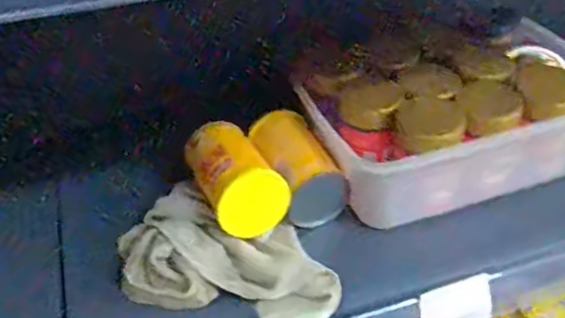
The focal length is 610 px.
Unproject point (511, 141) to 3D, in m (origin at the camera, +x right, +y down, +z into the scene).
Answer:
(0.213, -0.016, 0.559)

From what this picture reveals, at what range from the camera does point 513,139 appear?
0.557 metres

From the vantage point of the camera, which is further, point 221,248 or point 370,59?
point 370,59

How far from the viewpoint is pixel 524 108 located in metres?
0.598

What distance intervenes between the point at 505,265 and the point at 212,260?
0.277m

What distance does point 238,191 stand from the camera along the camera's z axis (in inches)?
21.07

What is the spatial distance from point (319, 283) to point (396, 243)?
127mm

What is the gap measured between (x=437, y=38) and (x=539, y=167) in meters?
0.175

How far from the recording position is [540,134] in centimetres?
56.7

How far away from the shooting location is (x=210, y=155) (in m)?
0.587

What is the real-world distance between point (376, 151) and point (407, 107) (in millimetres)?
53

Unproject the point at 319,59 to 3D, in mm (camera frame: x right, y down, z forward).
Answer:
(39, -106, 646)

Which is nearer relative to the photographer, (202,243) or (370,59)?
(202,243)

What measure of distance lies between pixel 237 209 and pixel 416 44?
0.897 feet

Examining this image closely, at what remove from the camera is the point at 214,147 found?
0.599 m

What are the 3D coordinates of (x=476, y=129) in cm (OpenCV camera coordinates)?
(18.1, -2.8, 56.0)

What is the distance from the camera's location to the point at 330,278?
1.756 ft

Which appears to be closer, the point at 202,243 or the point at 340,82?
the point at 202,243

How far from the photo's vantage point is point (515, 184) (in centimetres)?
62.5

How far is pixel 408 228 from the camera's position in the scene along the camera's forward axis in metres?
0.624

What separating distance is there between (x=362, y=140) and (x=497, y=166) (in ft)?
0.438
